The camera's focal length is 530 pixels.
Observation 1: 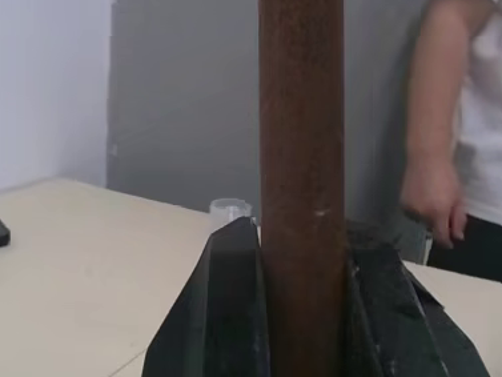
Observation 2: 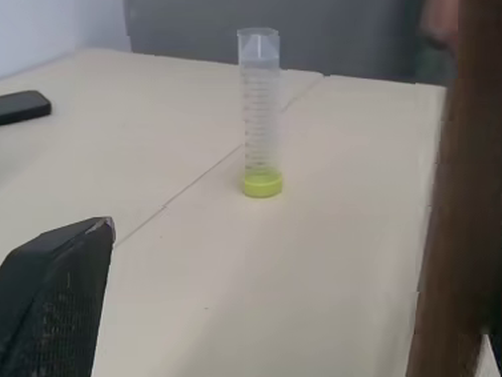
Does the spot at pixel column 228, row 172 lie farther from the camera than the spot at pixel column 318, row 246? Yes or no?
Yes.
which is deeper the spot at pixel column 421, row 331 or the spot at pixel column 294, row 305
The spot at pixel column 294, row 305.
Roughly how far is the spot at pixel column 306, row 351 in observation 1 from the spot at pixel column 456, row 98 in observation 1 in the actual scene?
Approximately 749 mm.
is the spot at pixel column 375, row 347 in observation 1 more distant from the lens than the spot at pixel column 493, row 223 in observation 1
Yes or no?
No.
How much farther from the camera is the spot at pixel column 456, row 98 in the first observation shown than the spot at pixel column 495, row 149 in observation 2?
680 mm.
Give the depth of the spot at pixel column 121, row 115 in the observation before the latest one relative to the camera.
Approximately 879 mm.
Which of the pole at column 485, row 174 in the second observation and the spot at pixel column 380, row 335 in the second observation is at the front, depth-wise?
The pole at column 485, row 174 in the second observation.
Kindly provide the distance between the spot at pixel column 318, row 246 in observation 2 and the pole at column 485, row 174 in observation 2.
Approximately 255 mm.
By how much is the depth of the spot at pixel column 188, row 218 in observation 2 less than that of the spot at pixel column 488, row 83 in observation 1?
388 mm.
